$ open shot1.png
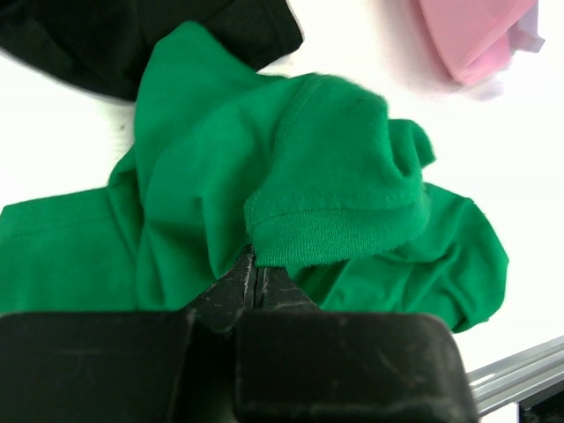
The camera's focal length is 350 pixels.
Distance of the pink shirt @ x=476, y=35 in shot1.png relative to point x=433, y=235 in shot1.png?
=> A straight line from point x=433, y=235 in shot1.png to the pink shirt @ x=476, y=35 in shot1.png would be 0.158 metres long.
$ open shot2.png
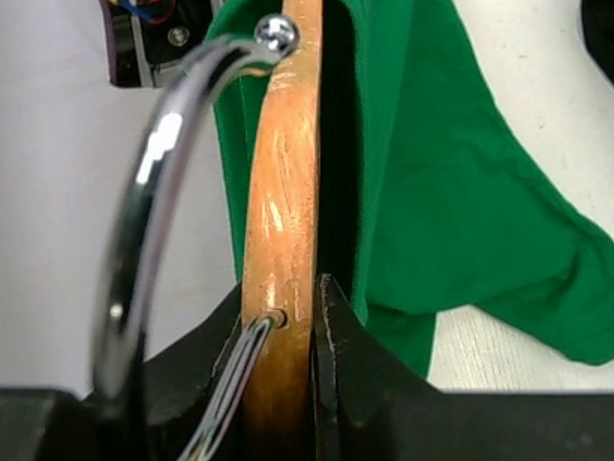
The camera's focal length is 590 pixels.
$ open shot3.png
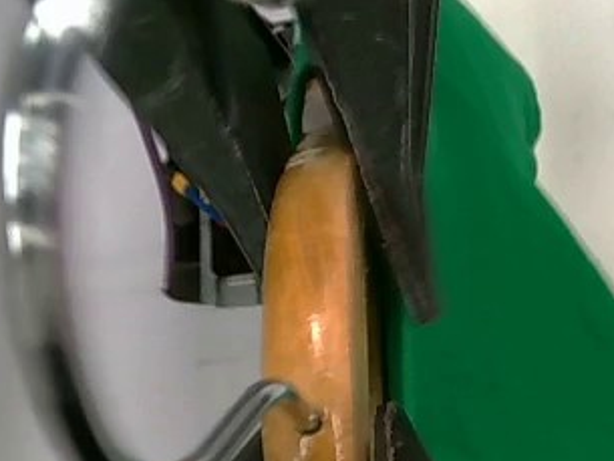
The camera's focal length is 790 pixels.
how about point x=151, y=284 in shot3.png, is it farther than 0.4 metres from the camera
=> yes
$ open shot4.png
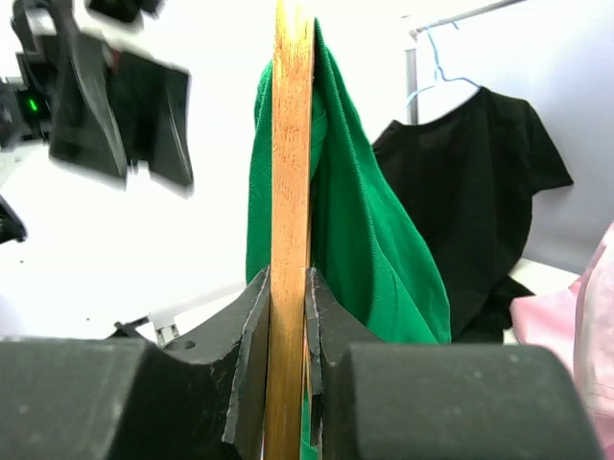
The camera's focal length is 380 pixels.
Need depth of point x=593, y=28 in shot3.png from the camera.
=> Measured from the camera, point x=593, y=28 in shot3.png is 0.590 metres away.
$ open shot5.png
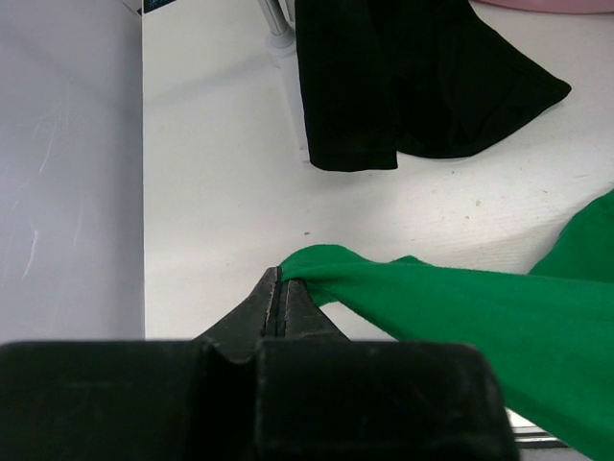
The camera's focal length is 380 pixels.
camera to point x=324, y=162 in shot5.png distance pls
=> Relative to the camera, point x=324, y=162 in shot5.png sits at a depth of 0.305 metres.
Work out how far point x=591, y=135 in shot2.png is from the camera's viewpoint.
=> The scene depth at point x=591, y=135 in shot2.png is 0.496 metres.
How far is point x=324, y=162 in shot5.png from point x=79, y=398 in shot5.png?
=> Point x=324, y=162 in shot5.png and point x=79, y=398 in shot5.png sit about 0.285 metres from each other.
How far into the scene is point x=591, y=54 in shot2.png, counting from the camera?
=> The range from the camera to point x=591, y=54 in shot2.png is 0.509 metres.
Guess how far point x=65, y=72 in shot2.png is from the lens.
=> The distance between the lens and point x=65, y=72 in shot2.png is 0.556 metres.
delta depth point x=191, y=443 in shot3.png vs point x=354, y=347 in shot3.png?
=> Point x=191, y=443 in shot3.png is farther from the camera than point x=354, y=347 in shot3.png by 0.434 metres.
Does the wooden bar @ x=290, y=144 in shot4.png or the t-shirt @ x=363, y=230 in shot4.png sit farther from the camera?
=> Out of the wooden bar @ x=290, y=144 in shot4.png and the t-shirt @ x=363, y=230 in shot4.png, the one further from the camera is the t-shirt.
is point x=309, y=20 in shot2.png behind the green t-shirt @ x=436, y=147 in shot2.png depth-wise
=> no
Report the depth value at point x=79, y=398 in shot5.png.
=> The camera sees point x=79, y=398 in shot5.png at a depth of 0.031 metres.
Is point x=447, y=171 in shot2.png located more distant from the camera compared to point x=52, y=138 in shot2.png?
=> no
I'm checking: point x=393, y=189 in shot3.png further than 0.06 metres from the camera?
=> yes
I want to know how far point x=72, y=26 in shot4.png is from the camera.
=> Along the camera's viewing axis, point x=72, y=26 in shot4.png is 0.269 metres out.
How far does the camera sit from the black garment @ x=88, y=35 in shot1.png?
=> The scene depth at the black garment @ x=88, y=35 in shot1.png is 0.197 metres.
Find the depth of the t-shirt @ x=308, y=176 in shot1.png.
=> Measured from the camera, the t-shirt @ x=308, y=176 in shot1.png is 0.121 metres away.
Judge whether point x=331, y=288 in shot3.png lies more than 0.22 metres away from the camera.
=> no
